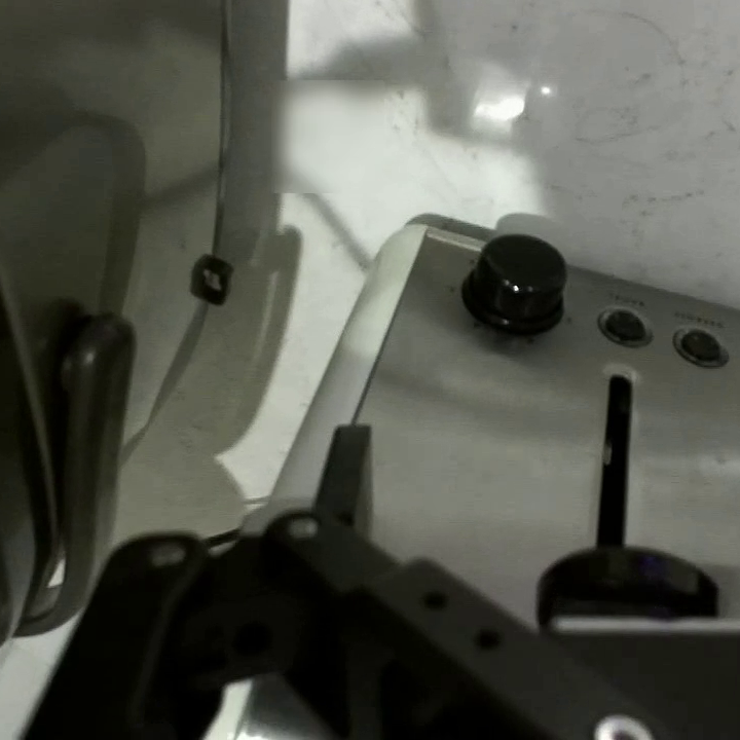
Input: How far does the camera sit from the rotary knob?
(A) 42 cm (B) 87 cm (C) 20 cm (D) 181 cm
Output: C
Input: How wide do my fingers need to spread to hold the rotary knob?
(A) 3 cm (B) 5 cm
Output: A
